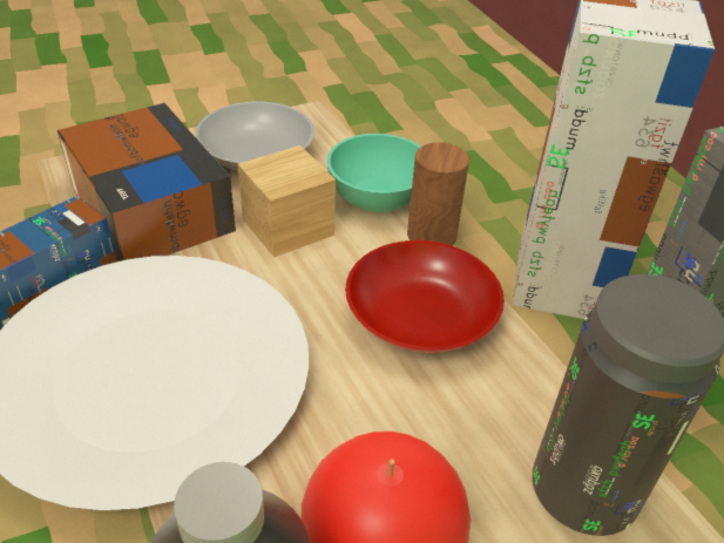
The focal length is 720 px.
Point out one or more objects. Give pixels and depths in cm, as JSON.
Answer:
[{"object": "box", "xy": [149, 182], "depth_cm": 53.2}, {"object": "jar", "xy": [627, 400], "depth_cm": 31.8}, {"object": "bowl", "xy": [424, 296], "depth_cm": 52.7}]

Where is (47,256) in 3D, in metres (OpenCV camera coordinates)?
(-0.214, -0.010, 0.492)

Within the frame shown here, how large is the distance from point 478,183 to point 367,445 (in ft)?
1.16

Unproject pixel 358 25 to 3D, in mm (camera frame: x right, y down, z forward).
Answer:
(-4, -303, 889)

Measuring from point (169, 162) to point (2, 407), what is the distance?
0.21 m

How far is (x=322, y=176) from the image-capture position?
0.55 metres

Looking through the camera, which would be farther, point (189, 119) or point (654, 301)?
point (189, 119)

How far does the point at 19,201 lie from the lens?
602 mm

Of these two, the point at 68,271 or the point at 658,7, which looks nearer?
the point at 658,7

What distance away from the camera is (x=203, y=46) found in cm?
82.9

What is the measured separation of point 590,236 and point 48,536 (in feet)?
1.21

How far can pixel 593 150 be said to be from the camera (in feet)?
1.43

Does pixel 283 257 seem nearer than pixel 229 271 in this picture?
No

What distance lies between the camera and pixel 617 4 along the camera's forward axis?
0.42m

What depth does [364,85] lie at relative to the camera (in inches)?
30.53

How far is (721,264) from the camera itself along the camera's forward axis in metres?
0.39

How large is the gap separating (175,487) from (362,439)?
113 millimetres

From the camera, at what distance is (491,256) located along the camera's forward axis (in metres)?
0.57
